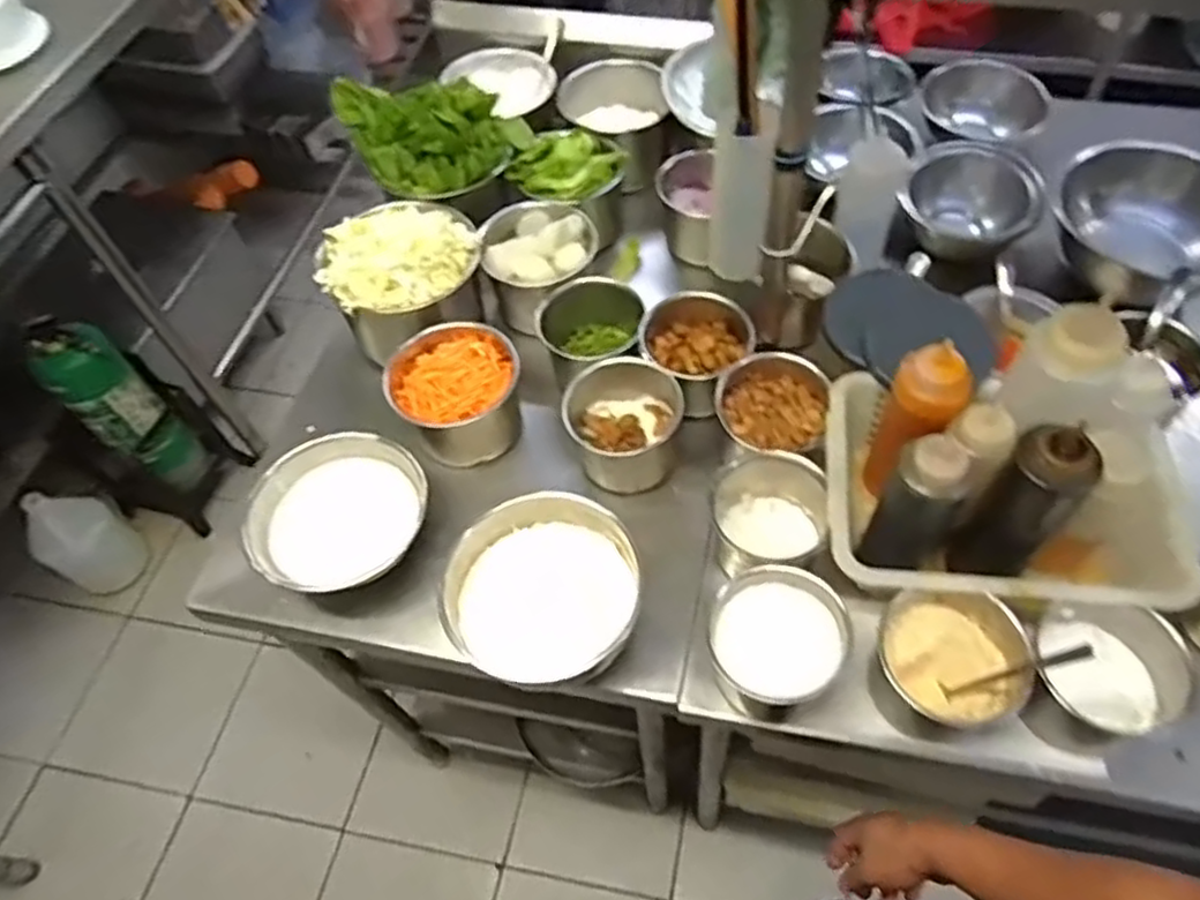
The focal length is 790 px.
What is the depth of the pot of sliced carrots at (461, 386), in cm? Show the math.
Edges: (454, 322), (454, 468)
Physical size ≈ 16.2 cm
Apparent size = 468 − 322 = 146 px
Depth = focal length × physical size ÷ apparent size = 790 × 16.2 ÷ 146 = 87.7 cm
